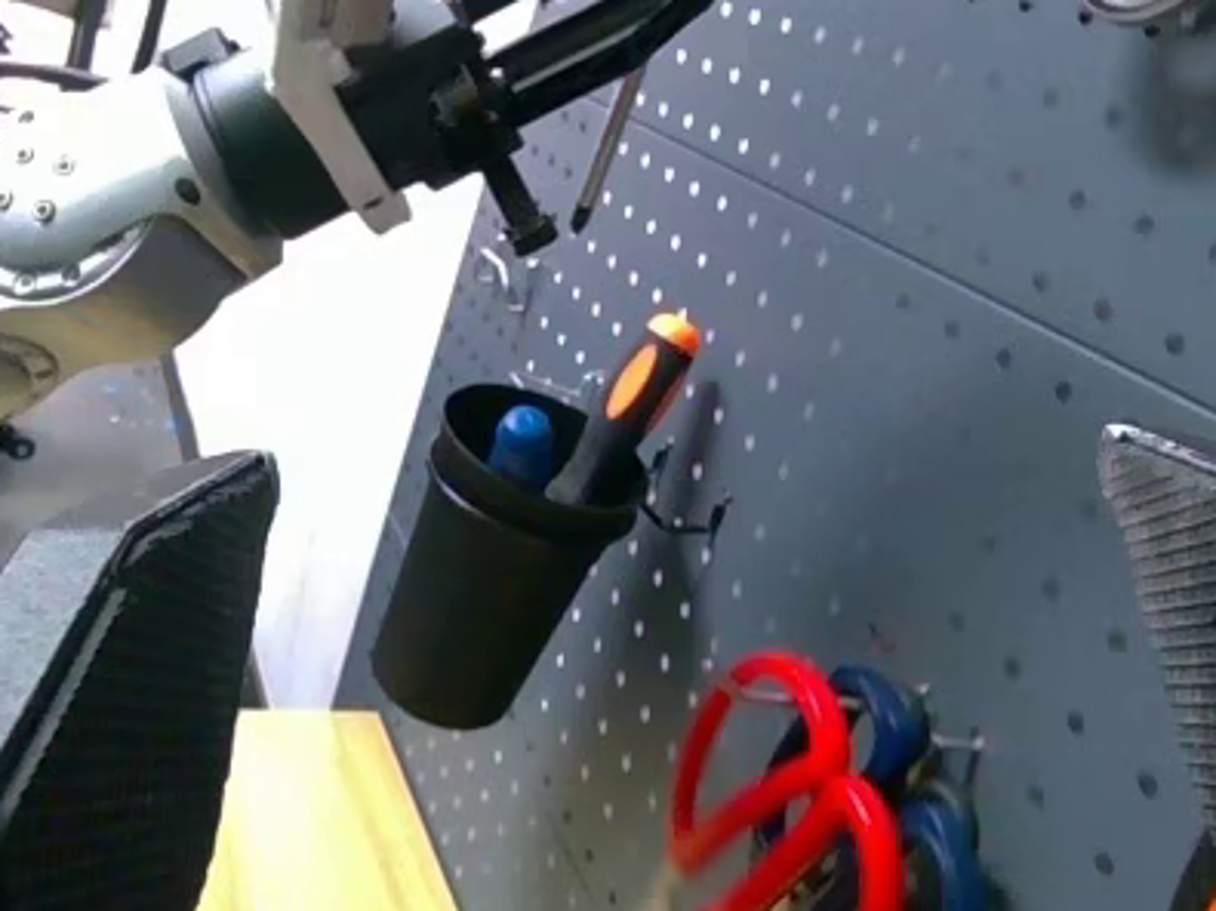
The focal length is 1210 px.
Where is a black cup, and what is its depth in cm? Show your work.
Location: (500, 558)
Opposite edges: (413, 533), (576, 591)
Apparent size = √((576 - 413)² + (591 - 533)²) = 173 px
Physical size ≈ 6.5 cm
Distance from the camera = focal length · physical size / apparent size = 1210 · 6.5 / 173 = 45.5 cm
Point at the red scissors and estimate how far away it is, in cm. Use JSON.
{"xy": [841, 807], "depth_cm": 33.5}
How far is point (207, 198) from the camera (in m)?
0.302
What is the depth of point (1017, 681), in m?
0.333
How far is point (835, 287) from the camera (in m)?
0.427
